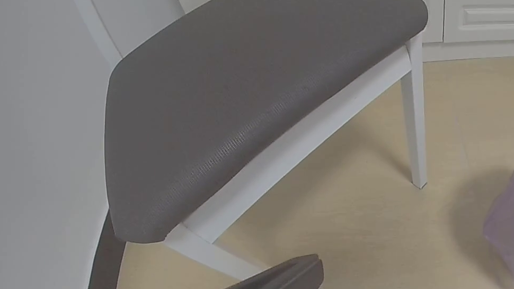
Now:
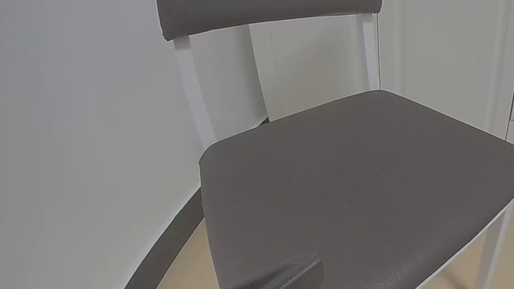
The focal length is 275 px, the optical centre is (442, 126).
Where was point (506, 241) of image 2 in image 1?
[451, 119]
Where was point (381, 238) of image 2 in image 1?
[237, 101]
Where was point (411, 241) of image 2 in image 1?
[264, 98]
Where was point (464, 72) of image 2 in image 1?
out of view
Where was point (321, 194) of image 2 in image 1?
[195, 74]
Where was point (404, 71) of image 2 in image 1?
out of view
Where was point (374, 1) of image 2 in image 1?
out of view
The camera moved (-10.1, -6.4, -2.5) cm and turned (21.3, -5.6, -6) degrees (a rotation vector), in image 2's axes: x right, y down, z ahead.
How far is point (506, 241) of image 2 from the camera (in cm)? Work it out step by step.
In image 1: (451, 119)
Lens distortion: too large to triangulate
Depth by eye ≈ 75.7 cm
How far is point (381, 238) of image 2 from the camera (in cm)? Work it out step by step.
In image 1: (237, 101)
Lens distortion: too large to triangulate
Depth by eye ≈ 24.0 cm
